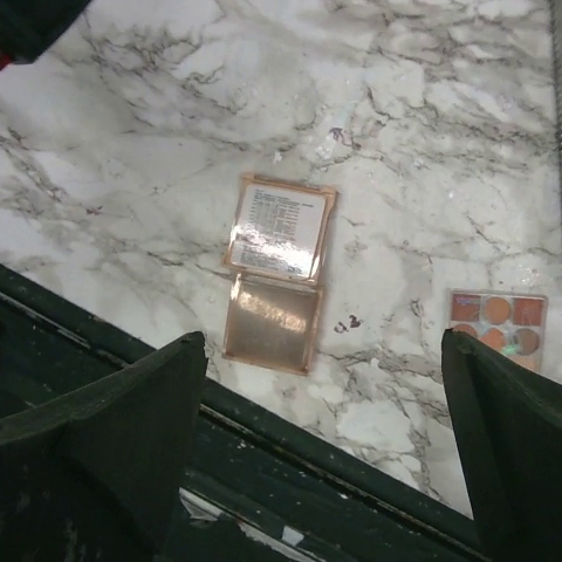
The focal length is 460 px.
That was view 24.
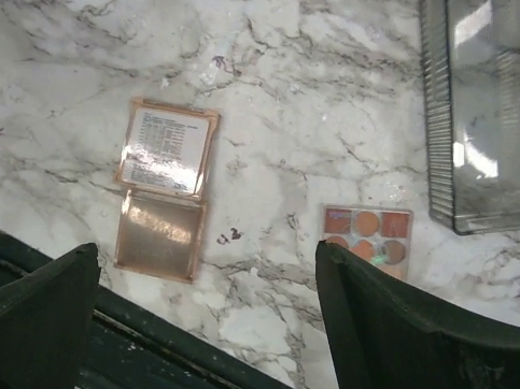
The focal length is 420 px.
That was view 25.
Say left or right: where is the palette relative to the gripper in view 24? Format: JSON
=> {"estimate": "right"}
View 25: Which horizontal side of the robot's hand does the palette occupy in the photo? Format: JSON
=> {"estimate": "right"}
